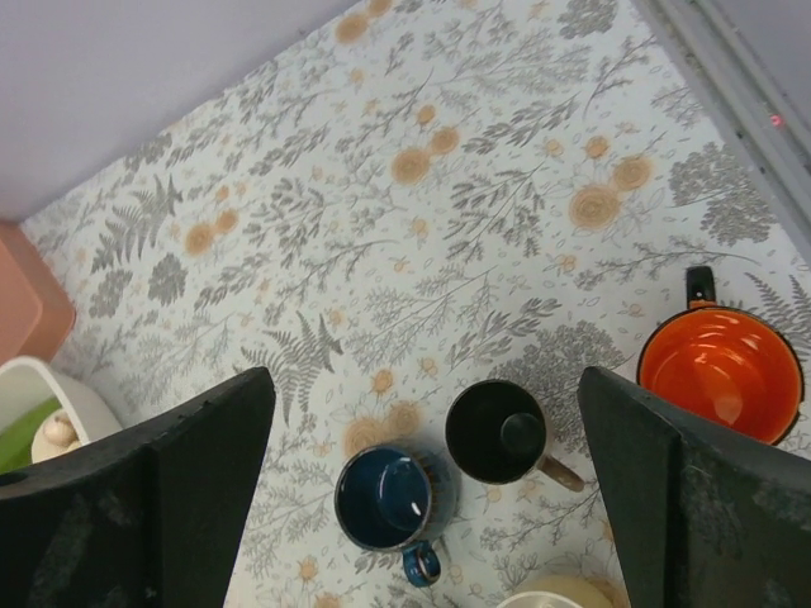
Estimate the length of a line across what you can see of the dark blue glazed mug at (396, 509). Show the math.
True size ≈ 8.7 cm
Opposite edges: (335, 495), (448, 522)
Size in pixels = √((448 - 335)² + (522 - 495)²) = 116 px
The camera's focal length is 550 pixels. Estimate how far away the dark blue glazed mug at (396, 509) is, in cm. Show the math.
Distance = focal length · true size / size in pixels = 550 · 8.7 / 116 = 41.2 cm
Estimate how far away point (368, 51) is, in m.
0.592
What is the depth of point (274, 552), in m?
0.487
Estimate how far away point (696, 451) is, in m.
0.086
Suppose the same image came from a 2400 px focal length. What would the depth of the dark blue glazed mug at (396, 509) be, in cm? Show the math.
Distance = focal length · true size / size in pixels = 2400 · 8.7 / 116 = 180.0 cm
